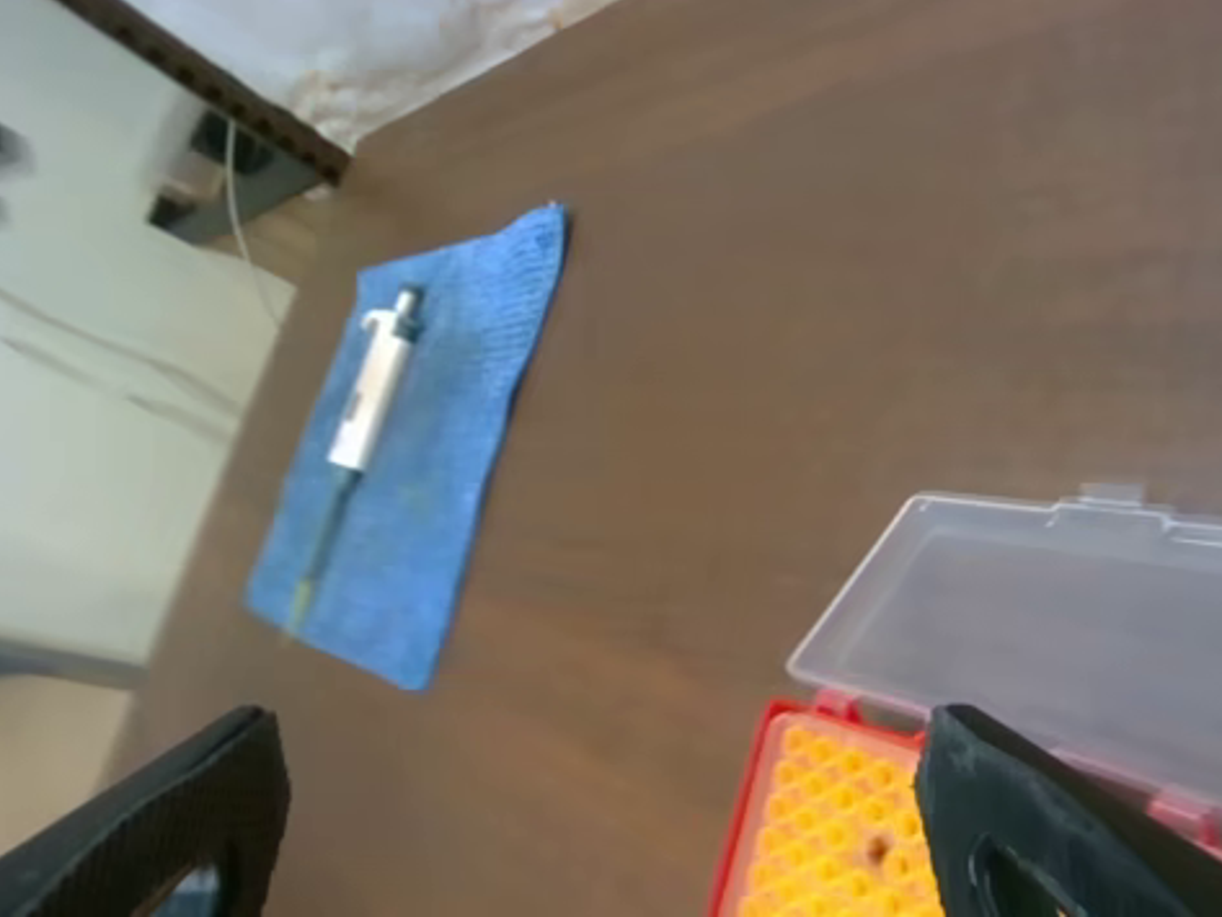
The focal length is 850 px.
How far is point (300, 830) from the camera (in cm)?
51.7
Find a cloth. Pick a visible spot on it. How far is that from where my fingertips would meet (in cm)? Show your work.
Where the fingertips would meet: at (600, 717), depth ≈ 9.9 cm
Cloth: at (383, 605), depth ≈ 53.3 cm
Forward = object depth - fingertip depth = 53.3 - 9.9 = 43.4 cm
Right of the fingertips ≈ -13.5 cm
Down from the fingertips ≈ 6.3 cm
Distance = sqrt(forward^2 + right^2 + down^2) = sqrt(43.4^2 + (-13.5)^2 + 6.3^2) = 45.9 cm
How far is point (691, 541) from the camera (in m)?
0.367
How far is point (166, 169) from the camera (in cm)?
149.0
